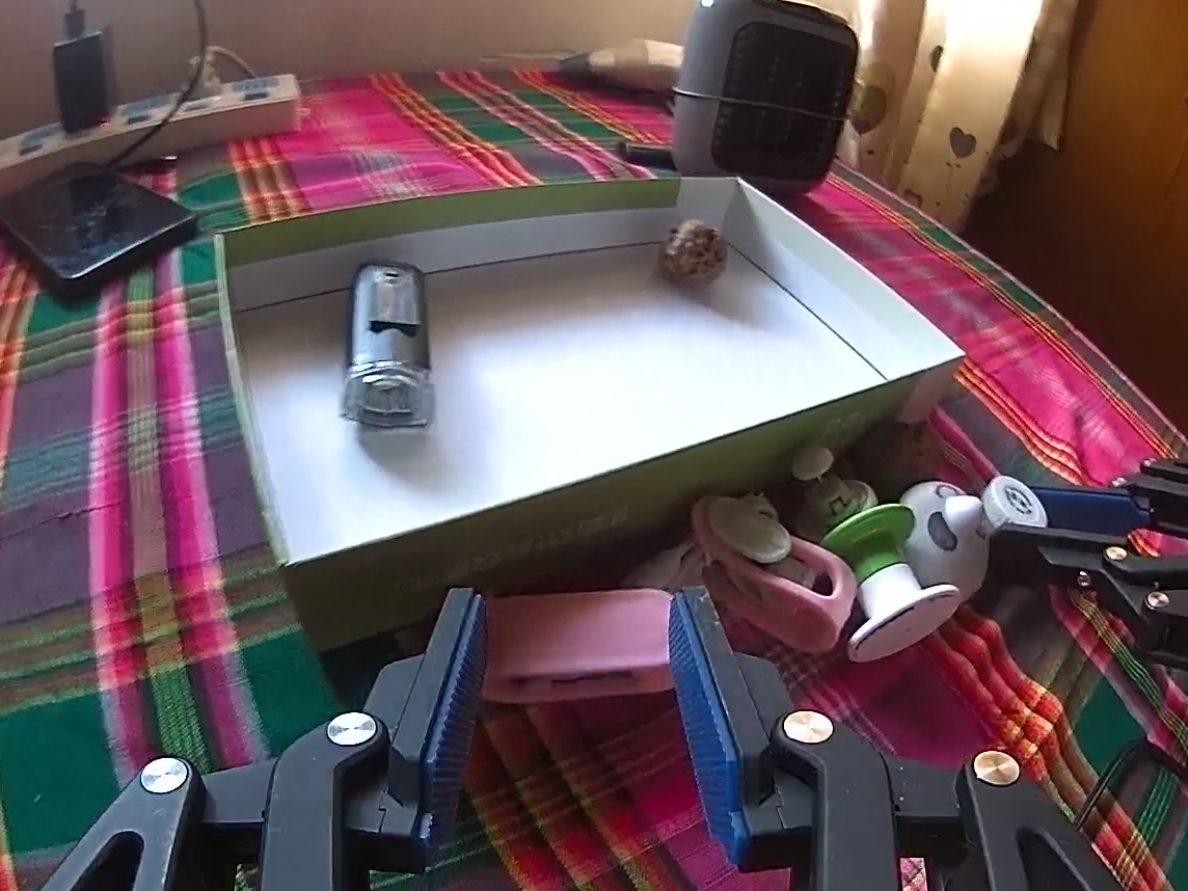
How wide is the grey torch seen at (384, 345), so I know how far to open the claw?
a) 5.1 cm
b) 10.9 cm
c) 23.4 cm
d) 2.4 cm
d

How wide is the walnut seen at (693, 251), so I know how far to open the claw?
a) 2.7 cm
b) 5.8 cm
a

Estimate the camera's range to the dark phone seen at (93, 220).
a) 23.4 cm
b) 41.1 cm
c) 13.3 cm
a

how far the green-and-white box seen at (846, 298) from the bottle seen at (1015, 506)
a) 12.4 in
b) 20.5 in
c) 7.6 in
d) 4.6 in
d

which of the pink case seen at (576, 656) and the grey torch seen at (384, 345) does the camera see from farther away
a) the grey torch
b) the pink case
a

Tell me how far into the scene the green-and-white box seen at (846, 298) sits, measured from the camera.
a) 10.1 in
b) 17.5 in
a

